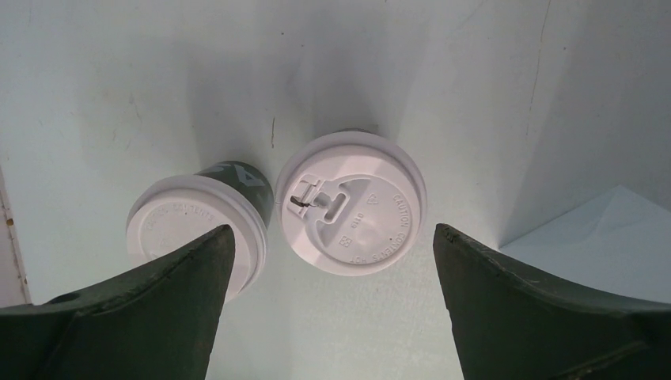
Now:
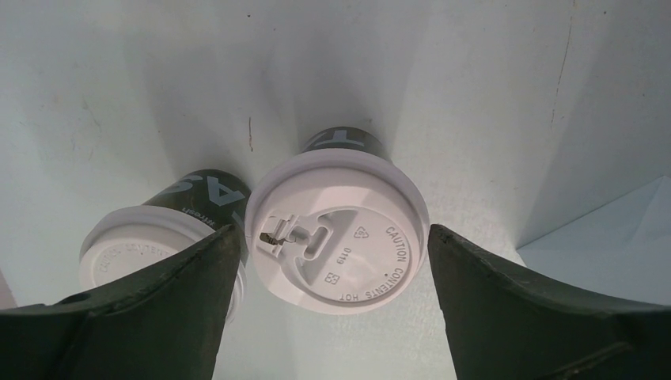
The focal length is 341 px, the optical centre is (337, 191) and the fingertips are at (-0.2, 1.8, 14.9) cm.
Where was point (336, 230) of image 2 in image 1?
[352, 197]
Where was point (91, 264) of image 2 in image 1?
[140, 222]
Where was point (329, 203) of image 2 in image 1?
[350, 170]
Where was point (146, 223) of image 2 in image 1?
[192, 188]
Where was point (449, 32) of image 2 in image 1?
[444, 56]
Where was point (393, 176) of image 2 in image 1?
[401, 155]
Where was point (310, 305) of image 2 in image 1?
[325, 266]
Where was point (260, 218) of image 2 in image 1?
[291, 184]
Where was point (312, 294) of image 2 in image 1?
[328, 256]
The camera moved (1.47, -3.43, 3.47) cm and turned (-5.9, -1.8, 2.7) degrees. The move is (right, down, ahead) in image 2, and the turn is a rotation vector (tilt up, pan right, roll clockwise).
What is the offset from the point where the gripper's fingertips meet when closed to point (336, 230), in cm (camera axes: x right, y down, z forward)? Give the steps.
In image 1: (352, 197)
Lens distortion: small
Without the rotation = (352, 197) rotated by (5.9, 1.8, -2.7) degrees = (362, 161)
Shift in y = 161 − 230 = -69 px
Pixels from centre = 161 − 191 = -30 px
Depth = (focal length × move down − pixels from centre × move ahead) / shift = (341 × (-3.43) − (-30) × 3.47) / (-69) = (-1169.63 − (-104.1)) / (-69) = -1065.53 / (-69) = 15.4 cm
Right of the camera = (x − centre x) × depth / focal length = (336 − 337) × 15.4 / 341 = 0.0 cm
Down from the camera = (y − centre y) × depth / focal length = (230 − 191) × 15.4 / 341 = 1.8 cm
From the fingertips = (right, down, depth) − fingertips = (0.0, 1.8, 15.4) − (-0.2, 1.8, 14.9) = (0.2, 0.0, 0.5) cm
Between the fingers? yes
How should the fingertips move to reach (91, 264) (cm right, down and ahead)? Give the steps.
In image 1: (140, 222)
Lens distortion: small
Without the rotation = (140, 222) rotated by (5.9, 1.8, -2.7) degrees = (156, 195)
Shift in y = 195 − 264 = -69 px
Pixels from centre = 195 − 191 = 4 px
Depth = (focal length × move down − pixels from centre × move ahead) / shift = (341 × (-3.43) − 4 × 3.47) / (-69) = (-1169.63 − 13.88) / (-69) = -1183.51 / (-69) = 17.2 cm
Right of the camera ≈ -12.6 cm
Down from the camera ≈ 3.7 cm
From the fingertips = (right, down, depth) − fingertips = (-12.6, 3.7, 17.2) − (-0.2, 1.8, 14.9) = (-12.4, 1.9, 2.3) cm
Between the fingers? no
